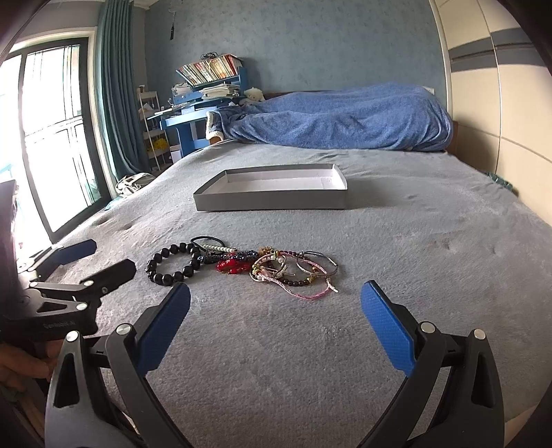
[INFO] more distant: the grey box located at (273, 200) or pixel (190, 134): pixel (190, 134)
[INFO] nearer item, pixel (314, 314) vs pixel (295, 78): pixel (314, 314)
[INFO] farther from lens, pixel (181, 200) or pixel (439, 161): pixel (439, 161)
